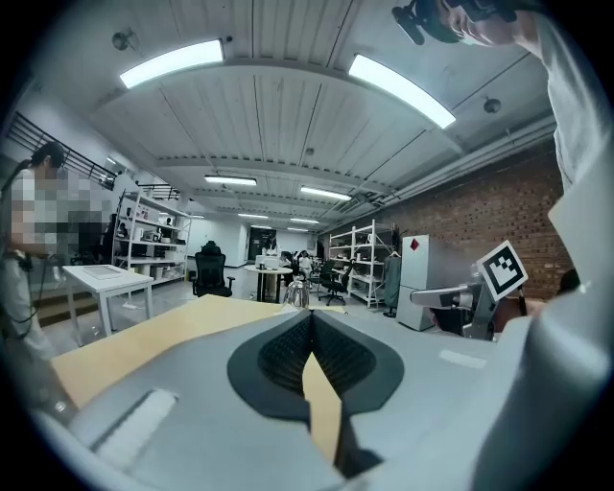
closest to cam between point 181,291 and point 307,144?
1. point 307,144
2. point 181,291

1

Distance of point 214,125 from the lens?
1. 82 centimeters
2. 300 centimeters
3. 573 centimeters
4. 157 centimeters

4

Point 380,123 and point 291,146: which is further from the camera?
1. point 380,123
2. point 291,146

2

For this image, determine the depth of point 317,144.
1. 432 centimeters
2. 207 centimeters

2

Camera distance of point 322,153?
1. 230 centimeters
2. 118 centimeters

1

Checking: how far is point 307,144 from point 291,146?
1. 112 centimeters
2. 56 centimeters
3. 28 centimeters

3

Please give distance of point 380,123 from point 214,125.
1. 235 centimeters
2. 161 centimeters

1

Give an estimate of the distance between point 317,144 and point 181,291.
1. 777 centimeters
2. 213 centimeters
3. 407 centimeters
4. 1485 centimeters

3

